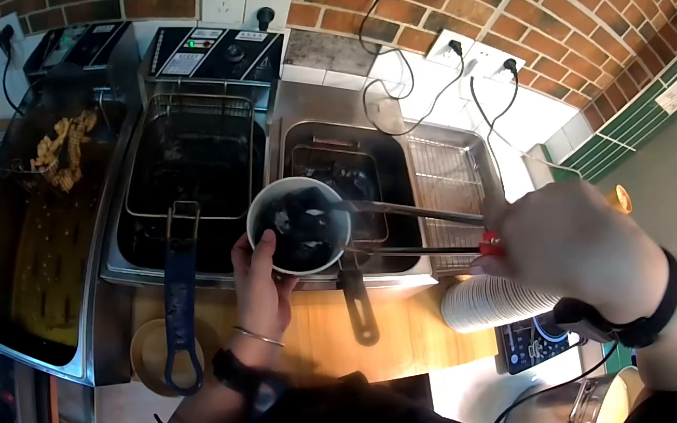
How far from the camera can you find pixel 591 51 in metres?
0.583

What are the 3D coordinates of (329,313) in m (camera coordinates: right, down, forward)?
(-0.021, 0.205, 0.624)

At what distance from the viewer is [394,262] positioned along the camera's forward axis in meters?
0.643

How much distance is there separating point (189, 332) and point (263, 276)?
0.349 feet

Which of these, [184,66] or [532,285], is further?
[184,66]

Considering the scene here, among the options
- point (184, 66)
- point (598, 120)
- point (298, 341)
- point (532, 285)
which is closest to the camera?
point (532, 285)

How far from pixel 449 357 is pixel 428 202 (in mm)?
412

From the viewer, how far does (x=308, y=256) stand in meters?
0.396

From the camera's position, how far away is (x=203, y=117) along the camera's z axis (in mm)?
561

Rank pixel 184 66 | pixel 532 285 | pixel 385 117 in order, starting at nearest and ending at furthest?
1. pixel 532 285
2. pixel 184 66
3. pixel 385 117

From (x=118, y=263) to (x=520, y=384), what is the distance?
927 mm

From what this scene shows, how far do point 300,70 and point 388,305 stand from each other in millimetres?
564

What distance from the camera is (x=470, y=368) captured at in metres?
0.653

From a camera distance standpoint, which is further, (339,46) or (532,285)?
(339,46)

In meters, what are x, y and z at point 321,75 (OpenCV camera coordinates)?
(-0.044, -0.315, 0.696)

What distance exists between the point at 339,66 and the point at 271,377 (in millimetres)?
641

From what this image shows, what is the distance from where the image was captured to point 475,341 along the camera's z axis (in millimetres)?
670

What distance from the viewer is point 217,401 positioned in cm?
27.5

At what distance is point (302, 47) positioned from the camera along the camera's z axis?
0.626 meters

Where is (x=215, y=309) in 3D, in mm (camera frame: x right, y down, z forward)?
(-237, 188, 561)

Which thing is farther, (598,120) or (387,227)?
(598,120)

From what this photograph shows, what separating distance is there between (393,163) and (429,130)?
0.302 m

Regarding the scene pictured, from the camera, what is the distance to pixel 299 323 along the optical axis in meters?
0.612
